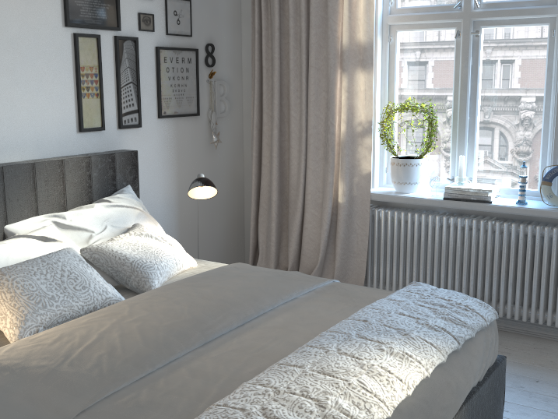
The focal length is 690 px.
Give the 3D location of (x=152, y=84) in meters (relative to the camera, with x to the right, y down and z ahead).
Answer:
(-0.74, -0.73, 4.04)

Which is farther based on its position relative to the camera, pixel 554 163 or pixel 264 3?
pixel 264 3

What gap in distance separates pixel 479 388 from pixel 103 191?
2.10 meters

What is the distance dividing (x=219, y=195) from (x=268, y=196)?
1.33 feet

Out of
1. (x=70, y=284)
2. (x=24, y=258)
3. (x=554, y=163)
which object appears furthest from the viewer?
(x=554, y=163)

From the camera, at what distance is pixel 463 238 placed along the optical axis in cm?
398

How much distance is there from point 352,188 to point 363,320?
6.16 ft

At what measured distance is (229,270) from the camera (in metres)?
3.08

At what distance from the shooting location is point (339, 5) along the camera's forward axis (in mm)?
3993

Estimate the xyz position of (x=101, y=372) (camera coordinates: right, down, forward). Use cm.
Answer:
(-52, 48, 204)

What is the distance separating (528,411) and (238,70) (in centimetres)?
286

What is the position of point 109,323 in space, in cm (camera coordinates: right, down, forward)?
(-58, 39, 237)

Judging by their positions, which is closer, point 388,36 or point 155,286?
point 155,286

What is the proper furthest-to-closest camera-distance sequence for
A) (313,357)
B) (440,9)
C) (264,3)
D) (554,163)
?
1. (264,3)
2. (440,9)
3. (554,163)
4. (313,357)

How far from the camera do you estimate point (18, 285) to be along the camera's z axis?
249 cm

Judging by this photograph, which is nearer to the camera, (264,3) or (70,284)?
(70,284)

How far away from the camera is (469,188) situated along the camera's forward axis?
151 inches

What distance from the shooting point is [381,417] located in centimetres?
182

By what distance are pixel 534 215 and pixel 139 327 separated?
89.2 inches

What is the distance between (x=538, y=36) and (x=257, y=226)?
2048mm

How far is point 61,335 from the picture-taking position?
231 cm

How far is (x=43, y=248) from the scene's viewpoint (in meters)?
2.97

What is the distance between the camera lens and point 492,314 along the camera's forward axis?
2.61m
